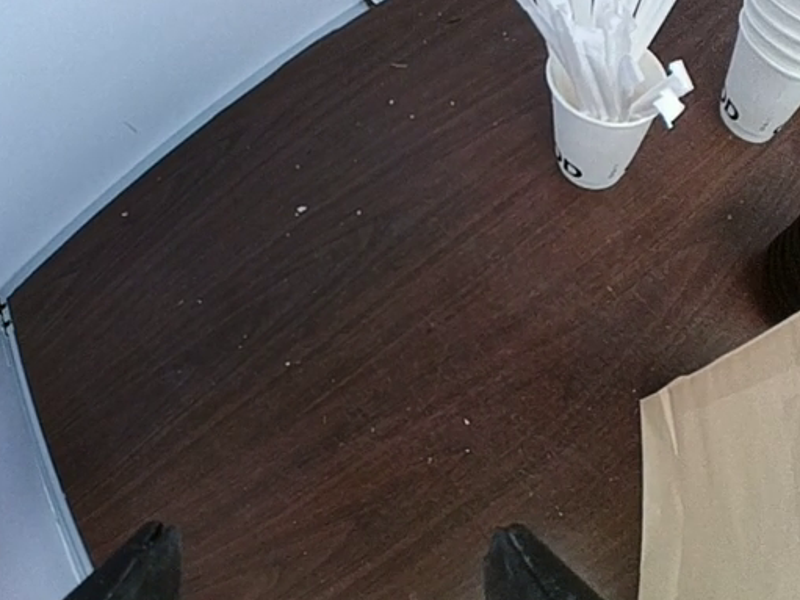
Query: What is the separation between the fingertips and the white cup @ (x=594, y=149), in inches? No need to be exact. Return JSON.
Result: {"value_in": 13}
